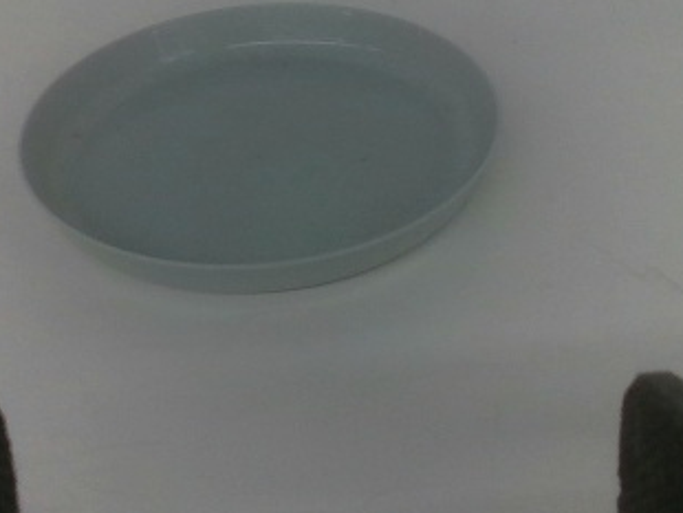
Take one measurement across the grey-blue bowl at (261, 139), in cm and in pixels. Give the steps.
True size: about 18.2 cm
Opposite edges: (20, 147), (492, 147)
Size in pixels = 492 - 20 = 472 px
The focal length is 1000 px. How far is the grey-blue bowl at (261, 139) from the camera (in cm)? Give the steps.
Depth = focal length * true size / size in pixels = 1000 * 18.2 / 472 = 38.6 cm
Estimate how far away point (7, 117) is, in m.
0.439
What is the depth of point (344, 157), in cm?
39.4
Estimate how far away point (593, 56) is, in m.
0.448
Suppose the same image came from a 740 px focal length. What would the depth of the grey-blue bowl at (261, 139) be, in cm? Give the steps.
Depth = focal length * true size / size in pixels = 740 * 18.2 / 472 = 28.5 cm
